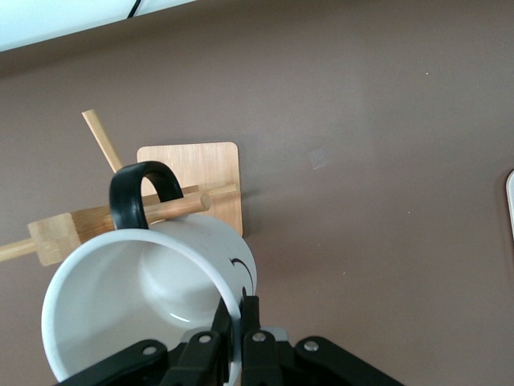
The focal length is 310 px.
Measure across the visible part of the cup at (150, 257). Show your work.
Real size: about 10.8 cm
Edges: (49, 285), (238, 234)
Apparent size = sqrt((238 - 49)^2 + (285 - 234)^2) = 196 px
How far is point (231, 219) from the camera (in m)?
0.494
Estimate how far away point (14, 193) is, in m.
0.503
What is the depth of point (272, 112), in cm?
48.9
